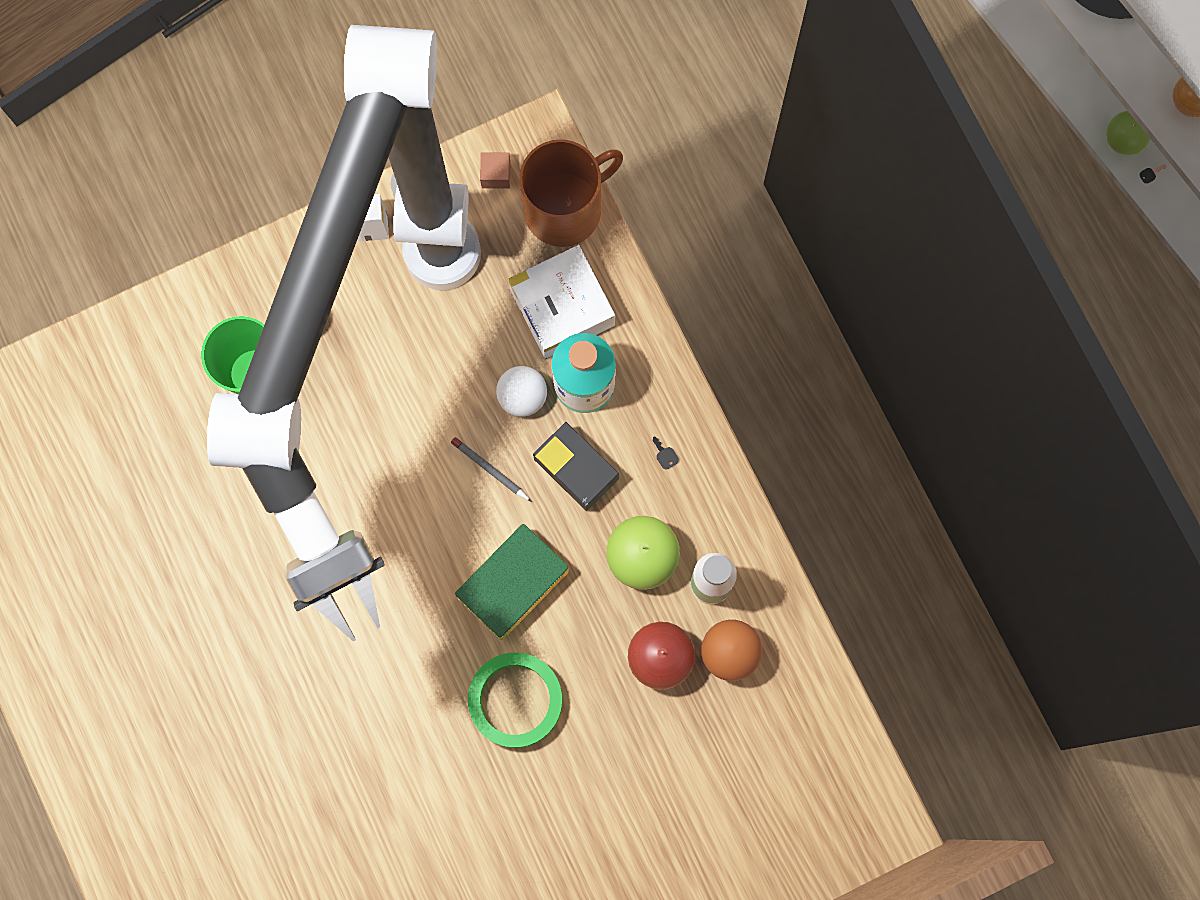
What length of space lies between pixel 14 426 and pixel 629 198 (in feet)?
4.059

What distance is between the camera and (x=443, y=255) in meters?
2.287

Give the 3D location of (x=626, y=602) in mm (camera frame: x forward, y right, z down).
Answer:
(2297, 29, 169)

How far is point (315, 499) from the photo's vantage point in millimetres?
1880

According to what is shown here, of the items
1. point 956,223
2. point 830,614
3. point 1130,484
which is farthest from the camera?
point 830,614

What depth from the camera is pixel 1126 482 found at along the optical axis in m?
2.236

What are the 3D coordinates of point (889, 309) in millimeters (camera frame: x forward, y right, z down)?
(2879, 403, -196)

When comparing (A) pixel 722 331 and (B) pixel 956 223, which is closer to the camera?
(B) pixel 956 223

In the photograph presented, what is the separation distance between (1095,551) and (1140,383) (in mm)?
827

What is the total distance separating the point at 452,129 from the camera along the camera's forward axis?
3301mm

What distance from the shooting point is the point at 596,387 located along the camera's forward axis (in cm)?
223.4

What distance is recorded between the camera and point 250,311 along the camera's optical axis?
2359 millimetres

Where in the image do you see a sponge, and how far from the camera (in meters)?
[512, 581], 2.263 meters

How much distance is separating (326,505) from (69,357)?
342 mm

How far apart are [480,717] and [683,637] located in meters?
0.238

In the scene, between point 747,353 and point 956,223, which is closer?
point 956,223

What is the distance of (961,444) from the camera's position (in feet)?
9.326

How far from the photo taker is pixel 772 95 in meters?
3.310
